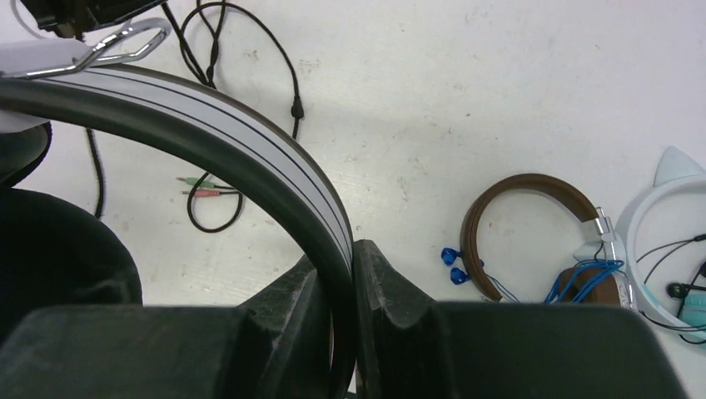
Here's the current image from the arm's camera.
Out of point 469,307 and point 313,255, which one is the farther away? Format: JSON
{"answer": "point 313,255"}
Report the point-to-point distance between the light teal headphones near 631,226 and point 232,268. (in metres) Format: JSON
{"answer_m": 0.435}
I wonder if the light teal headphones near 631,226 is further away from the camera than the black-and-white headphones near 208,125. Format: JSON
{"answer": true}
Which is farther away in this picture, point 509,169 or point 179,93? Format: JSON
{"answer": "point 509,169"}
